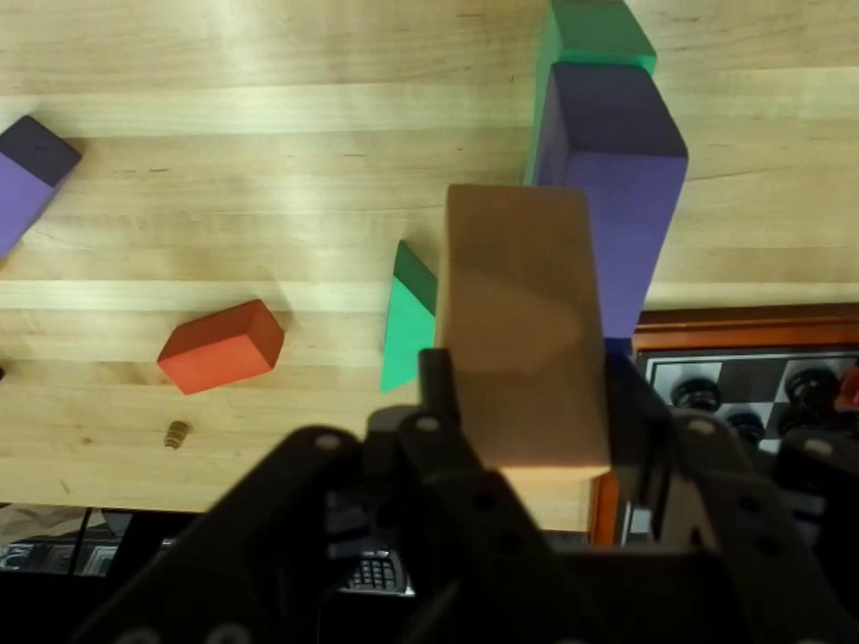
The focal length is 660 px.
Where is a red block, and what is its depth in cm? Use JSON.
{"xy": [222, 347], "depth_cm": 43.0}
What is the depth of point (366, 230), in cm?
40.6
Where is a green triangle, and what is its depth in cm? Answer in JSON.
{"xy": [412, 275], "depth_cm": 39.7}
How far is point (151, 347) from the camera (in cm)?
49.3
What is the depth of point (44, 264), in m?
0.45
